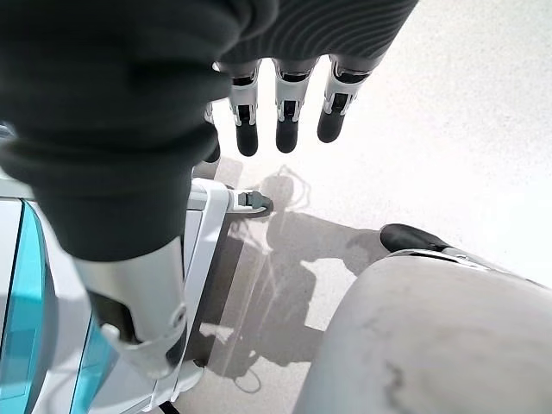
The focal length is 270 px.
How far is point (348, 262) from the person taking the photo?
66.2 centimetres

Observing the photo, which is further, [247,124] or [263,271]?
[263,271]

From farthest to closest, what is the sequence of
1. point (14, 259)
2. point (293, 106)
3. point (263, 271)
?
point (263, 271), point (14, 259), point (293, 106)

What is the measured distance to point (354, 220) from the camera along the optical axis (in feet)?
2.143

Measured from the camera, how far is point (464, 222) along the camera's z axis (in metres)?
0.540

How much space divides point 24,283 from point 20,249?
0.172 feet

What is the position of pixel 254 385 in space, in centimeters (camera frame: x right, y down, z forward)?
(-5.1, 50.8, 77.1)

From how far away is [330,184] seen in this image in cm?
68.8

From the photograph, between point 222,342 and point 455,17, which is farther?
point 222,342

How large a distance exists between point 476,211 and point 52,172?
25.98 inches

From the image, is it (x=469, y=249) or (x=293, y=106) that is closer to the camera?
(x=293, y=106)

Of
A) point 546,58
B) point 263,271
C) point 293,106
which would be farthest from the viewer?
point 263,271

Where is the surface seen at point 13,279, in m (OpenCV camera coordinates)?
(-0.350, 0.094, 0.355)

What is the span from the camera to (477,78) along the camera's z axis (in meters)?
0.543

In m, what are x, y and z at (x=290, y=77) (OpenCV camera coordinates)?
(0.008, -0.061, 0.122)

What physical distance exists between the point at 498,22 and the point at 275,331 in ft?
2.890

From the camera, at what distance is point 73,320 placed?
445mm

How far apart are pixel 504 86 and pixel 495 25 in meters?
0.133

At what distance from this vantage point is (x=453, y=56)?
56.8 centimetres

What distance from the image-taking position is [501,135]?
51.7 cm

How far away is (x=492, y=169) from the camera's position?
523 millimetres

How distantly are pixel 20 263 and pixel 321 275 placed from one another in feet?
1.924

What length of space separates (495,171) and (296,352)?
2.050ft
